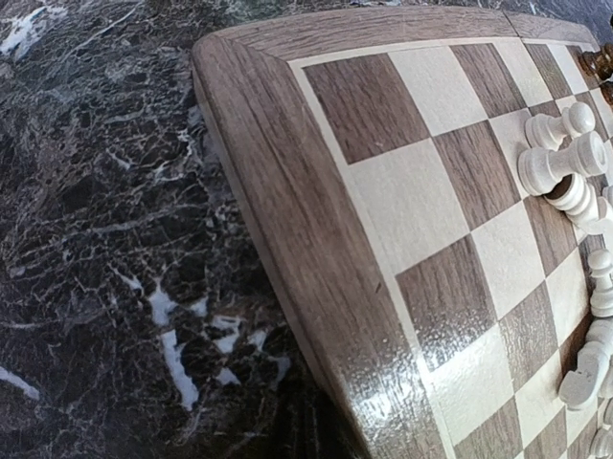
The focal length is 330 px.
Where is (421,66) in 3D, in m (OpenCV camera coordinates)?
(0.040, -0.053, 0.093)

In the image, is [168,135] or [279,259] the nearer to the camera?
[279,259]

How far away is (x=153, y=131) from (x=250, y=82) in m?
0.039

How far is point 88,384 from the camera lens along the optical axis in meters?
0.081

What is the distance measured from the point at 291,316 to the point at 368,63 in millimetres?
75

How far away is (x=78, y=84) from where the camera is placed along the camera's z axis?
0.299 ft

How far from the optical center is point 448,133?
0.299 ft

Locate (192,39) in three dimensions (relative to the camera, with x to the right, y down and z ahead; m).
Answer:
(-0.039, -0.070, 0.103)

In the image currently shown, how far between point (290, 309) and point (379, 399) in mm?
34

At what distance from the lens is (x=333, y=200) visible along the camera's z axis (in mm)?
80

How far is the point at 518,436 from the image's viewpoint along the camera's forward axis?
0.282 ft

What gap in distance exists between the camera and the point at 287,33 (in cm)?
8.3

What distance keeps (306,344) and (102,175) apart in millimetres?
79

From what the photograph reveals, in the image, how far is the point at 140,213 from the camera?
92 millimetres

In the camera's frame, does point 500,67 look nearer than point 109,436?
No

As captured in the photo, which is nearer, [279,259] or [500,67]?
[279,259]

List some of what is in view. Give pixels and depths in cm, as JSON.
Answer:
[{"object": "board", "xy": [287, 220], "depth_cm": 7.7}, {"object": "table", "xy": [115, 239], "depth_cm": 8.9}]

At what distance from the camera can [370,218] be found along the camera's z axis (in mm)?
82
